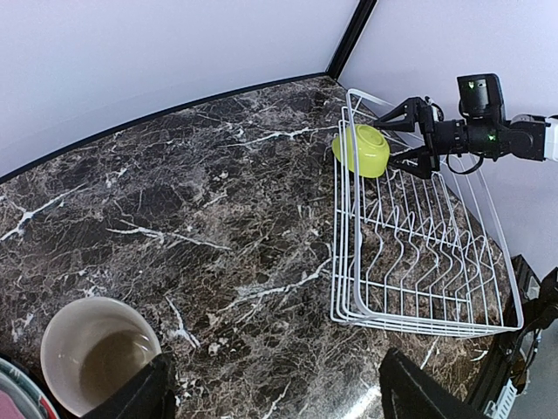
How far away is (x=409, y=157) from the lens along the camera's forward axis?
50.8cm

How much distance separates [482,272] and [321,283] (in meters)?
0.38

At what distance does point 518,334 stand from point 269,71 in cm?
78.1

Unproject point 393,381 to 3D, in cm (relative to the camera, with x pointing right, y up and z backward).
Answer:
(3.9, -5.4, -7.9)

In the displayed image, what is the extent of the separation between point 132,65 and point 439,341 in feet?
2.15

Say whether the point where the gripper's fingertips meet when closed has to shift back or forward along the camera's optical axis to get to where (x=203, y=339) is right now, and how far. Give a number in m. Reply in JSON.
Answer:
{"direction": "forward", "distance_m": 0.225}

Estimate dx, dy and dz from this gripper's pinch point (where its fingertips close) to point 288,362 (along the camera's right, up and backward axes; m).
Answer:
(0.018, -0.128, -0.235)

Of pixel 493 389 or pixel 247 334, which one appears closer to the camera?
pixel 247 334

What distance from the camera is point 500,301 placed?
1.546ft

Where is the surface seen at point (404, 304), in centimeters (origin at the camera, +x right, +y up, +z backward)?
(20.4, -14.3, -41.4)

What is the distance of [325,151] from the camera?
1.823 feet

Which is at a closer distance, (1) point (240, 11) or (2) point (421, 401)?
(2) point (421, 401)

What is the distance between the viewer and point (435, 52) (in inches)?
22.18

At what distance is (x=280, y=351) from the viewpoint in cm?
33.4

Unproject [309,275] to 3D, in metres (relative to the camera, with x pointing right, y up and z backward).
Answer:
(0.052, -0.088, -0.402)

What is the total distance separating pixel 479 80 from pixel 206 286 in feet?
1.58

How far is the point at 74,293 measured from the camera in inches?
11.71

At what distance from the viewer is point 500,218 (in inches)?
23.41

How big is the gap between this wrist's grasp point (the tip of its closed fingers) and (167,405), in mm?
41

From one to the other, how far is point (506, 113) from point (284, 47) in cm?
52.3

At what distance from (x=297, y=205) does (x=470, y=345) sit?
39.0 centimetres

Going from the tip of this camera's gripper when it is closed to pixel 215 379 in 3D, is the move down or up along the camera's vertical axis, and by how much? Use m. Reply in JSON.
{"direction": "down", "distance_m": 0.135}

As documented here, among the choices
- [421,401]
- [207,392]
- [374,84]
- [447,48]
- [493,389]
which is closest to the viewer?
[421,401]

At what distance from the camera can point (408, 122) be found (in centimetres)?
40.3

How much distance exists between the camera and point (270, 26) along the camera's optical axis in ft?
1.73

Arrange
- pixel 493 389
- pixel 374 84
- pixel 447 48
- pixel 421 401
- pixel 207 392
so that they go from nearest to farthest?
pixel 421 401
pixel 207 392
pixel 493 389
pixel 447 48
pixel 374 84

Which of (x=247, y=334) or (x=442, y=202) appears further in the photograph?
(x=442, y=202)
